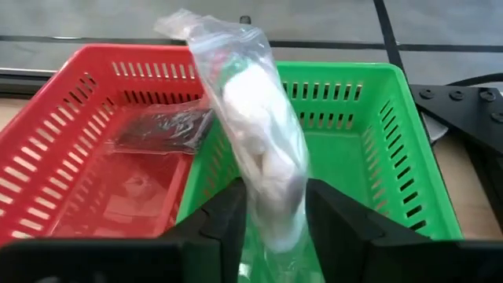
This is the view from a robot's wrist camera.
Q1. Suppose the dark wrapped tube seen at [160, 125] gets flicked horizontally so it crosses the whole picture before leaving. Does it go left or right?
A1. right

Q2. Would the centre of the photo get closer to the green basket seen at [369, 134] if the green basket seen at [369, 134] were nudged slightly rightward?
A2. no

